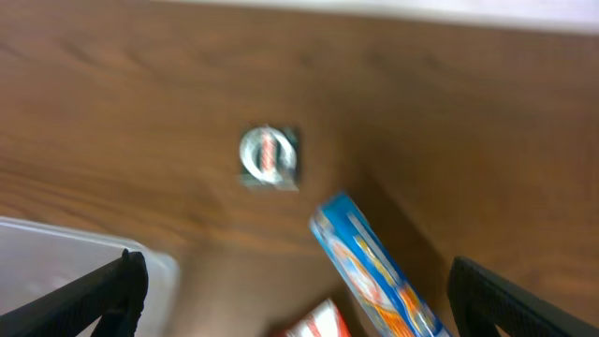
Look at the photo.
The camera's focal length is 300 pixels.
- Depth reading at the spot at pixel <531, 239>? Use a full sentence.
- In camera coordinates, the spot at pixel <531, 239> has a depth of 0.327 m.
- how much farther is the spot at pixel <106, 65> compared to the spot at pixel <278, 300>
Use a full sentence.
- From the viewpoint, the spot at pixel <106, 65> is farther than the spot at pixel <278, 300> by approximately 0.094 m.
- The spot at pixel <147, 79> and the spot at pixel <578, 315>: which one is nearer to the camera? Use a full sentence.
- Depth-wise, of the spot at pixel <147, 79> and the spot at pixel <578, 315>, the nearer is the spot at pixel <578, 315>.
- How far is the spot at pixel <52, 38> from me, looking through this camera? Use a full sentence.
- The camera is separated from the spot at pixel <52, 38> by 0.424 m.
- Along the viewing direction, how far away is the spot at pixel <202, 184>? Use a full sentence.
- From the viewpoint of this photo, the spot at pixel <202, 184> is 0.355 m away.
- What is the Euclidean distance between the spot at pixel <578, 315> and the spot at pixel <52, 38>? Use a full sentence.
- A string stretched from the spot at pixel <578, 315> to the spot at pixel <52, 38> would measure 0.718 m.
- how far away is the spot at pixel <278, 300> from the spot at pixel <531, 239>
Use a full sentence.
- The estimated distance from the spot at pixel <278, 300> to the spot at pixel <531, 239> is 0.280 m.
